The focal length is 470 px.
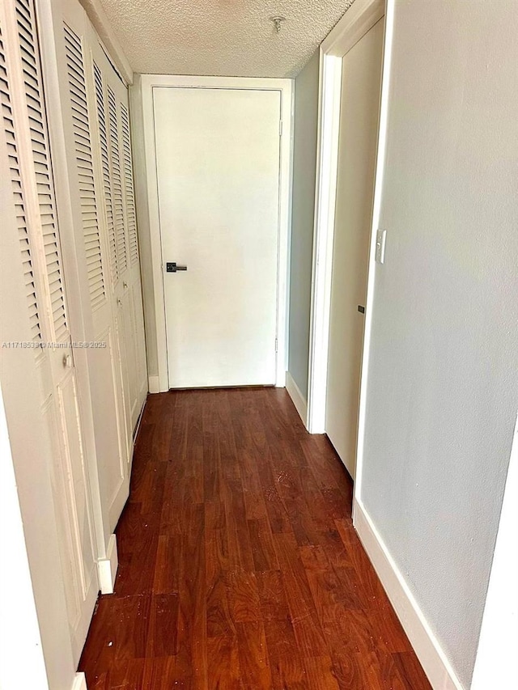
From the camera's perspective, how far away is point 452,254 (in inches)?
46.8

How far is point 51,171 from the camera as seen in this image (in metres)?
1.24

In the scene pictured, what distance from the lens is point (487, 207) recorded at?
1039 mm

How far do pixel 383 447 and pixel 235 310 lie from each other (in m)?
1.89

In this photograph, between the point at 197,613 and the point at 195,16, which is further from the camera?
the point at 195,16

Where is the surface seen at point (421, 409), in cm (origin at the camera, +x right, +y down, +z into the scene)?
(48, 19, 138)

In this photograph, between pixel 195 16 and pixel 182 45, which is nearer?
pixel 195 16

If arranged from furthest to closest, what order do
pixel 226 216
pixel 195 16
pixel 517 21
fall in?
pixel 226 216 > pixel 195 16 > pixel 517 21

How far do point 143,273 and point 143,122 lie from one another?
37.6 inches

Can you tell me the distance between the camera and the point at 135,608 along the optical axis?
62.2 inches

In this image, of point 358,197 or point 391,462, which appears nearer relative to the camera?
point 391,462

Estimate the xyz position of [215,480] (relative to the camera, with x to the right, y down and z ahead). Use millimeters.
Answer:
(-216, 678, 2324)

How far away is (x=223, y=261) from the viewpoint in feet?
10.7

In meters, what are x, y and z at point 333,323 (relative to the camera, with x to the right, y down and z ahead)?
(0.41, -0.12, 2.56)

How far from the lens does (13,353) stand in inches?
33.9

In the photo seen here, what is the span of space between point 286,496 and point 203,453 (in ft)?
1.96

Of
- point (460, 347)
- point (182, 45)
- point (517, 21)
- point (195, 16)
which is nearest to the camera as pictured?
point (517, 21)

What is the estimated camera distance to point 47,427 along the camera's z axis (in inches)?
44.4

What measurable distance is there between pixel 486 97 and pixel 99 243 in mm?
1356

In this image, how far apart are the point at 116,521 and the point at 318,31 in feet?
7.72

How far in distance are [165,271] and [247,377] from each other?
0.99m

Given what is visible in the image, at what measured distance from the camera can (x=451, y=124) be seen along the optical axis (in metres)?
1.18

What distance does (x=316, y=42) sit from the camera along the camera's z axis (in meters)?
2.30
